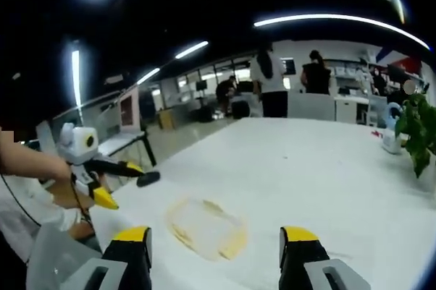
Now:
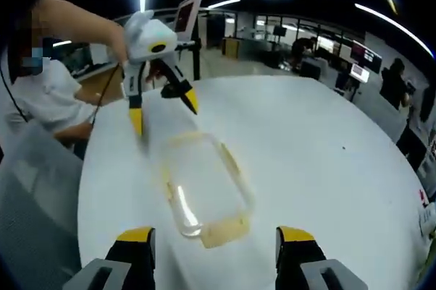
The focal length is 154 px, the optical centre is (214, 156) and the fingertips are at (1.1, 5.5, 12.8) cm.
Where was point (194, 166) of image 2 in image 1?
[192, 220]
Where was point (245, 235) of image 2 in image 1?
[246, 242]
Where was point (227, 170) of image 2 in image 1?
[212, 214]
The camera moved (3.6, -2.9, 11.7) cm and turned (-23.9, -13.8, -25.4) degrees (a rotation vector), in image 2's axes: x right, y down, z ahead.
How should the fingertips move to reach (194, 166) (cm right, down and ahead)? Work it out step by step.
In image 1: (192, 220)
Lens distortion: too large to triangulate
Depth ≈ 25.2 cm
Right of the camera = (x − centre x) × depth ÷ focal length = (194 − 214) × 25.2 ÷ 154 = -3.3 cm
Down from the camera = (y − centre y) × depth ÷ focal length = (166 − 156) × 25.2 ÷ 154 = 1.6 cm
From the fingertips = (right, down, depth) − fingertips = (-3.3, 1.6, 25.2) − (1.1, 5.5, 12.8) = (-4.4, -3.9, 12.4) cm
Would closing now pinch that exact spot? no
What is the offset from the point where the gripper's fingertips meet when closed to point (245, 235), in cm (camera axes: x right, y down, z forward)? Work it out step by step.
In image 1: (246, 242)
Lens distortion: too large to triangulate
Depth ≈ 17.7 cm
Right of the camera ≈ 4.0 cm
Down from the camera ≈ 10.2 cm
From the fingertips = (right, down, depth) − fingertips = (4.0, 10.2, 17.7) − (1.1, 5.5, 12.8) = (2.9, 4.7, 4.9) cm
Would closing now pinch that exact spot? no
